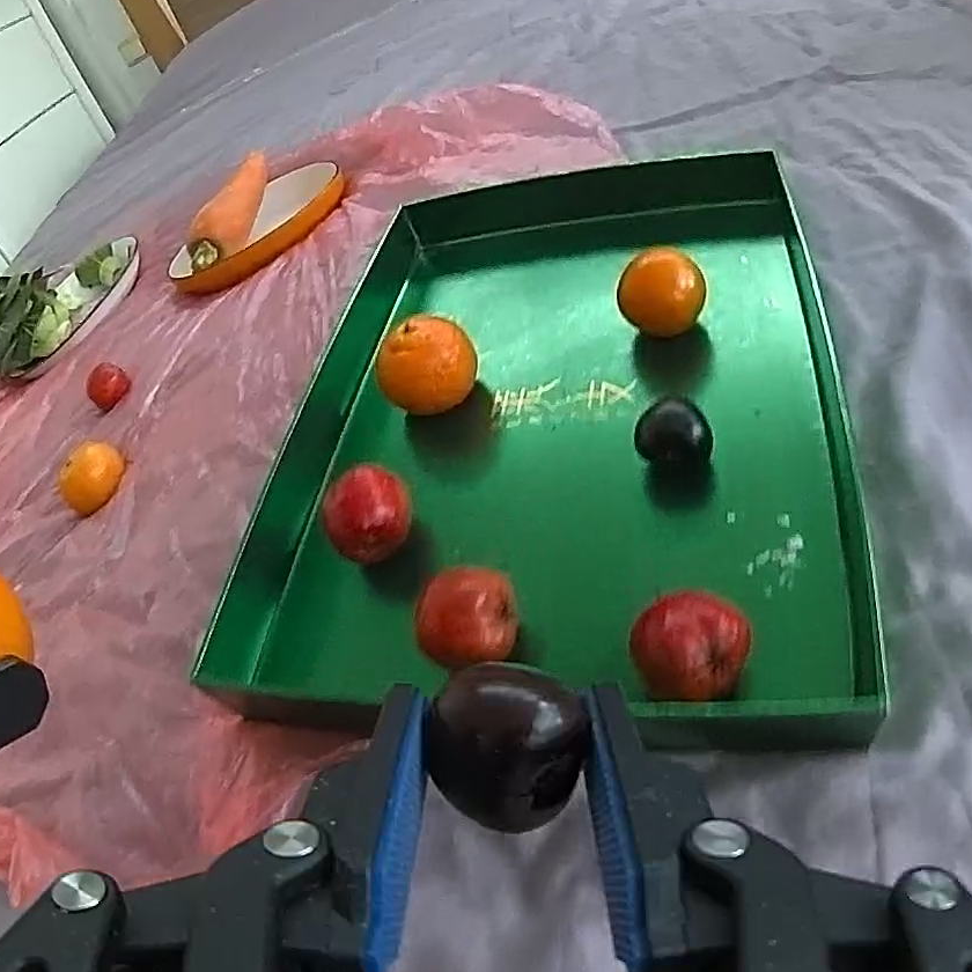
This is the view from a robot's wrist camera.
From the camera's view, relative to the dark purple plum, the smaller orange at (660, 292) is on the right.
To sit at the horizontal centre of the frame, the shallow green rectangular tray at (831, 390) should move left.
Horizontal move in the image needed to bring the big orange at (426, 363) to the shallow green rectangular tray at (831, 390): right.
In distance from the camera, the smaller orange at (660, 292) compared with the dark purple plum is farther.
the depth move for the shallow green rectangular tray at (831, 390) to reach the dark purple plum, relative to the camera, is closer
